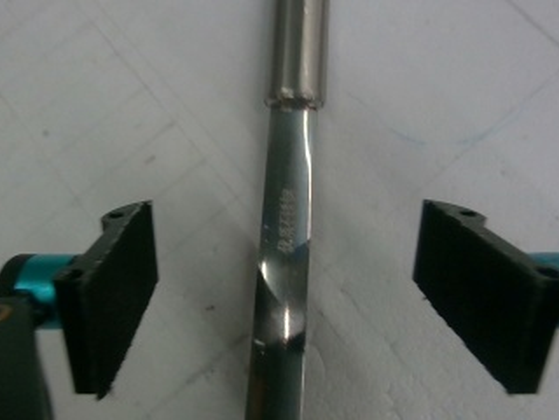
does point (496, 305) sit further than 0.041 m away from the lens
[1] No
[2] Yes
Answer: 2
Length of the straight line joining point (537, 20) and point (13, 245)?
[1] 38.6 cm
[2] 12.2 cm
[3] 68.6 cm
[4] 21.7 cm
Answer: 4
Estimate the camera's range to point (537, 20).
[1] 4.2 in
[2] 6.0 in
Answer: 2
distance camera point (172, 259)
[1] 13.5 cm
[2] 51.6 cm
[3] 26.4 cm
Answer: 1
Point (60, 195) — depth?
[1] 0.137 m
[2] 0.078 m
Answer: 1
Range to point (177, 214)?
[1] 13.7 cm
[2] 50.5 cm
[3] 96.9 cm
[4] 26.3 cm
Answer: 1
